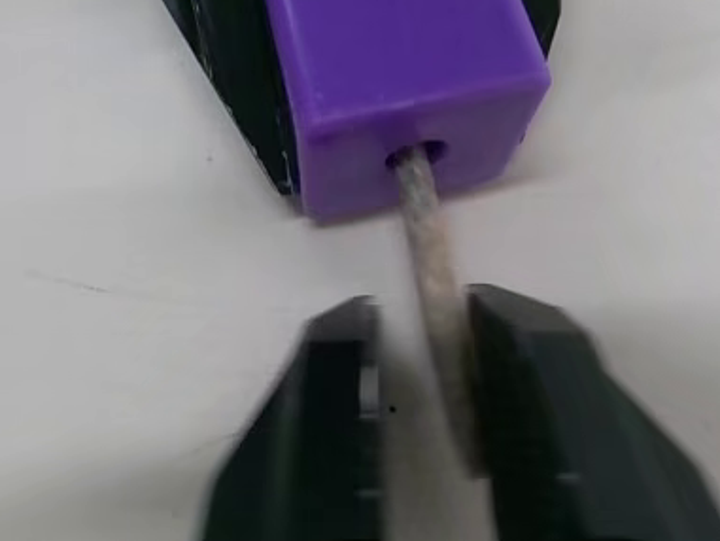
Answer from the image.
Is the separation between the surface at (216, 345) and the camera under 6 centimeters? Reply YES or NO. NO.
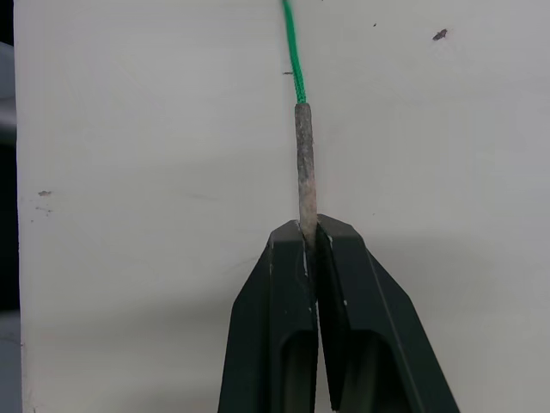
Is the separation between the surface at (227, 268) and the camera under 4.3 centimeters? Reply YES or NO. NO.
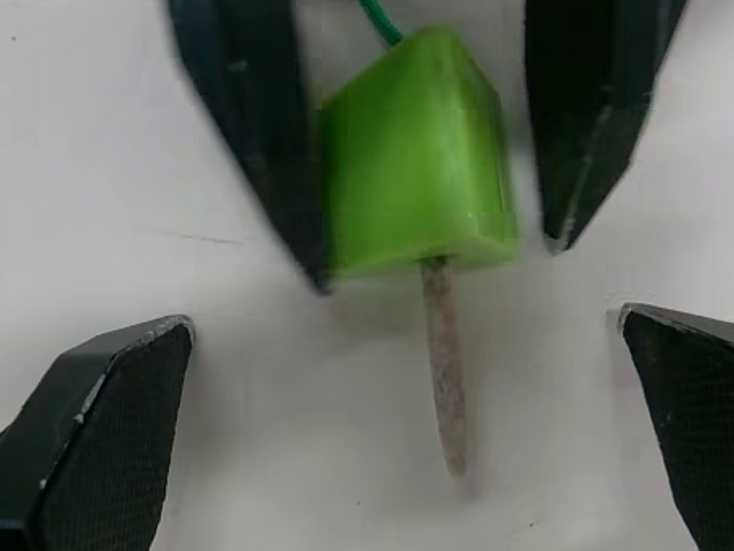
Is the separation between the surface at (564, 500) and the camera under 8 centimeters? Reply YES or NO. NO.
